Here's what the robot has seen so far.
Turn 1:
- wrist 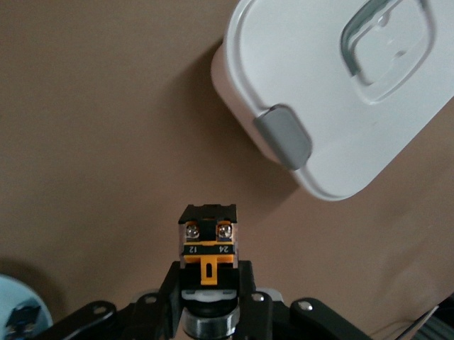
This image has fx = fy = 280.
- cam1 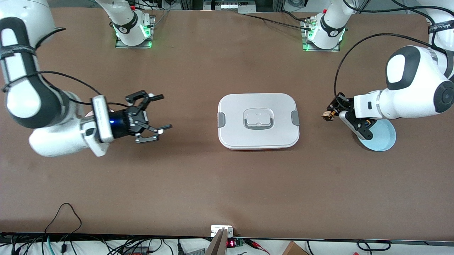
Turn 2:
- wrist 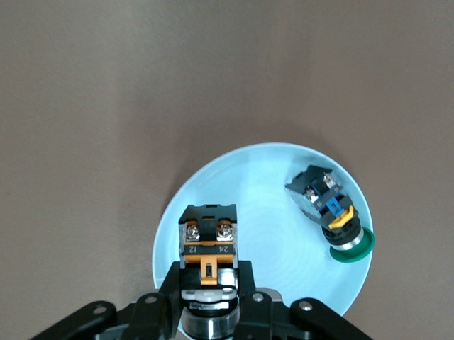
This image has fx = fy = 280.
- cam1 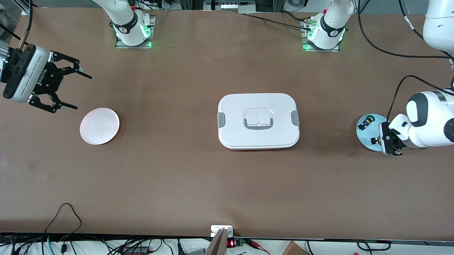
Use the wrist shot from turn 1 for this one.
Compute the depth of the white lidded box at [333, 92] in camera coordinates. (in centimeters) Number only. 26.7
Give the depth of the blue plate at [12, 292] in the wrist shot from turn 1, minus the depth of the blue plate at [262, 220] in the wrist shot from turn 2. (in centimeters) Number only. 10.2
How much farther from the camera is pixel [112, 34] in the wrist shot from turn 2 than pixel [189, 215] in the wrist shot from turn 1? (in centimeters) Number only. 4.4
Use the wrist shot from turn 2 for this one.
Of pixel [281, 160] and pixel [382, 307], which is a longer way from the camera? pixel [382, 307]
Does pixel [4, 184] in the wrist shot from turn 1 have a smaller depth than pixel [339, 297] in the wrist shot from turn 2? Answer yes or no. No.
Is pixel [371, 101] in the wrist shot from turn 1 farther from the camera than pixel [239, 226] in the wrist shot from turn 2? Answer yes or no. Yes.
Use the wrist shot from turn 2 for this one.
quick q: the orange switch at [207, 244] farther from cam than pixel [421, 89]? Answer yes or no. No.
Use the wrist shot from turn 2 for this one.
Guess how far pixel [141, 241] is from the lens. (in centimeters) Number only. 21.9
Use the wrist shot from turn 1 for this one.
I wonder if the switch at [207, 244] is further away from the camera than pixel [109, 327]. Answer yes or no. Yes.
